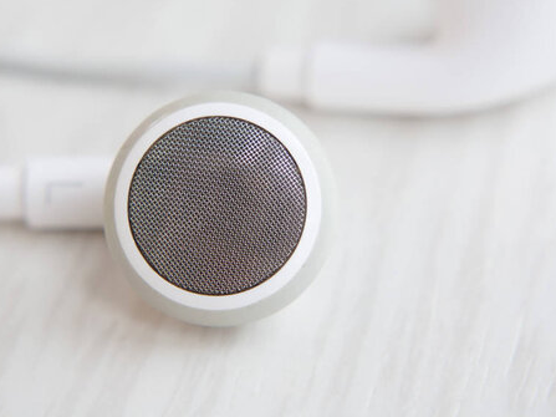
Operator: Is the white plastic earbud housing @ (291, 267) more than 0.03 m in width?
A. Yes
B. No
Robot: B
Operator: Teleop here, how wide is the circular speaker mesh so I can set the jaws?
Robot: 0.013 m
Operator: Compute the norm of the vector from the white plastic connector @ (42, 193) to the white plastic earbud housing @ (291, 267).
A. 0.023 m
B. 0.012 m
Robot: A
